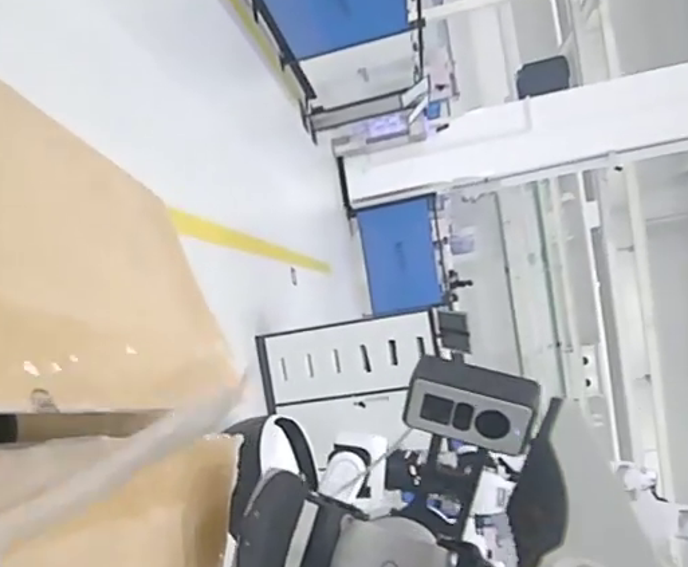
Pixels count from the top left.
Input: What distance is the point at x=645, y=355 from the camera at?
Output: 8.42 m
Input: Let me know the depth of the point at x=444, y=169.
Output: 7.34 m
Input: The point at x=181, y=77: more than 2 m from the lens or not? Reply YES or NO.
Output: YES
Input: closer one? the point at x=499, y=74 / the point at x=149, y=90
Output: the point at x=149, y=90
